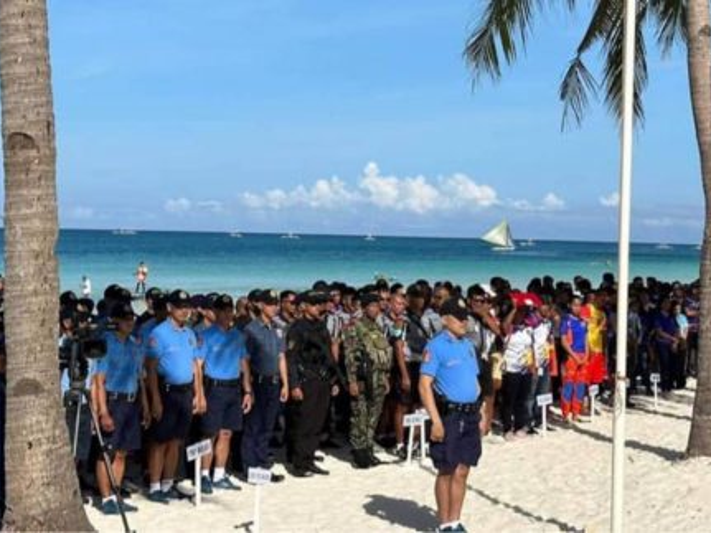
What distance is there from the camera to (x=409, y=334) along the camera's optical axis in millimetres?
11695

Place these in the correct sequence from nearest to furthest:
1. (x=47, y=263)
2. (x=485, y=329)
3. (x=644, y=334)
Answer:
(x=47, y=263) < (x=485, y=329) < (x=644, y=334)

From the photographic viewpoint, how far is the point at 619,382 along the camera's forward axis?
708 cm

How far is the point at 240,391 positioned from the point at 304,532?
1888 millimetres

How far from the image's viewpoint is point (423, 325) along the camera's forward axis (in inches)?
462

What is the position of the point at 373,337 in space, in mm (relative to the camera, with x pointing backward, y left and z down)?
(-10999, -193, 747)

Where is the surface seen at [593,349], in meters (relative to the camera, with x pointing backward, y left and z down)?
(-14.03, -3.23, 1.12)

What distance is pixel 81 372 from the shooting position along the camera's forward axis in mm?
7765

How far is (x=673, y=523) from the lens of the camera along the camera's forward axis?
8.43m

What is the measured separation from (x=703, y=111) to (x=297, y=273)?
64326 mm

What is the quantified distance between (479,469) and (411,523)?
2270 millimetres

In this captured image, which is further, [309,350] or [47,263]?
[309,350]

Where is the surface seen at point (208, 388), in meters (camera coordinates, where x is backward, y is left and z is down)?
(-9.79, 1.36, 1.13)

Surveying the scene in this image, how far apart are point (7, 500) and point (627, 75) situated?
4.98 metres

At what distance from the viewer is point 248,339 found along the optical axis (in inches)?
408

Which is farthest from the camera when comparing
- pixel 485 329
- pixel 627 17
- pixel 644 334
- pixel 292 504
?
pixel 644 334

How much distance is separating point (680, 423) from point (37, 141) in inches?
393

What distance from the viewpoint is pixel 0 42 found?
20.8 ft

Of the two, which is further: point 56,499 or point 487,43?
point 487,43

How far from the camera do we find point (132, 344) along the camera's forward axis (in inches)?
356

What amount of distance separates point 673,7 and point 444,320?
874cm

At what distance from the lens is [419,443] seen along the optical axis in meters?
11.8

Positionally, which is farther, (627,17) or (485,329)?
(485,329)
